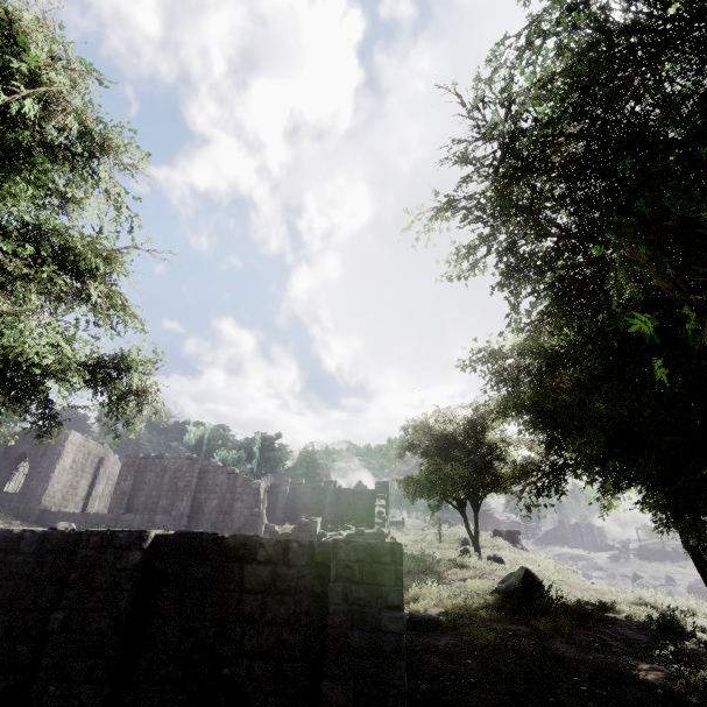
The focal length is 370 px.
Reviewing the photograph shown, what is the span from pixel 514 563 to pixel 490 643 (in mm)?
16997

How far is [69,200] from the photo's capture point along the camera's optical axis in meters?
9.23

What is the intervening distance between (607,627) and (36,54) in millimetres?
17096

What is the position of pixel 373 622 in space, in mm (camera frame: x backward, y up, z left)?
(-6241, -4521, -329)

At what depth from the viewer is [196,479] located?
2747 cm

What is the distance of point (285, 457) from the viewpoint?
70803mm

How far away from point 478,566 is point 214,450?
194ft

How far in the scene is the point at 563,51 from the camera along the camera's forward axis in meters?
2.47

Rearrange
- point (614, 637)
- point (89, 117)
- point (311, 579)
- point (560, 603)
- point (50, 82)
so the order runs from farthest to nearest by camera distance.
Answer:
point (560, 603), point (614, 637), point (311, 579), point (89, 117), point (50, 82)

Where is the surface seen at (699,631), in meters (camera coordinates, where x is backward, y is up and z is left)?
(-10.36, -7.64, -9.49)

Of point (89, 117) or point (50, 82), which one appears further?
point (89, 117)

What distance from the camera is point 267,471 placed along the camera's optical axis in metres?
69.4

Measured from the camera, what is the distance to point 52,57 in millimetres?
4413

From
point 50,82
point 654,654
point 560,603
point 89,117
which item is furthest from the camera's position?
point 560,603

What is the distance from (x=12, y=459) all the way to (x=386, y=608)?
35.2 m

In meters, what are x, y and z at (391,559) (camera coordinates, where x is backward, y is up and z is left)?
(-6.66, -3.69, -0.68)

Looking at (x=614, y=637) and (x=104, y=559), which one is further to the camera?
(x=614, y=637)

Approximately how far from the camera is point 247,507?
26.7 m

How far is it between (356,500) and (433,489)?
14083mm

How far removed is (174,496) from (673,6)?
32.0m

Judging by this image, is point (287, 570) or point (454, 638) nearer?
point (287, 570)

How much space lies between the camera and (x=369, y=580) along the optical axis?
6.53 metres

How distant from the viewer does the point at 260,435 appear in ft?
234
